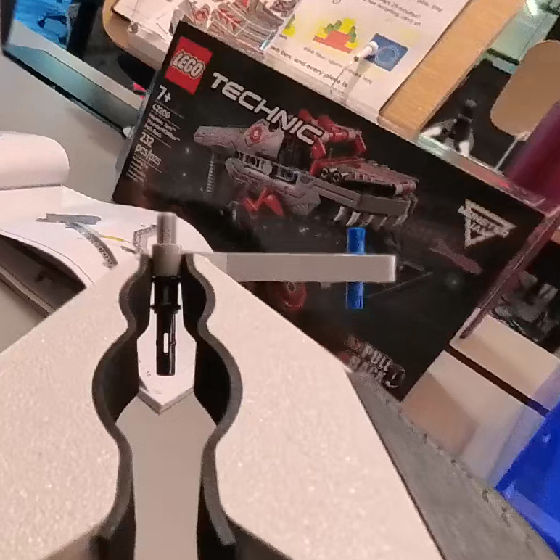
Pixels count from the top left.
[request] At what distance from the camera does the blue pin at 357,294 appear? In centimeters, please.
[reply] Looking through the camera, the blue pin at 357,294 is about 18.6 centimeters away.
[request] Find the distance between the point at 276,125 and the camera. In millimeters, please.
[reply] In camera coordinates, the point at 276,125 has a depth of 387 millimeters.
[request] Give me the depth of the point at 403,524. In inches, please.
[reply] From where the picture was taken, the point at 403,524 is about 2.9 inches away.
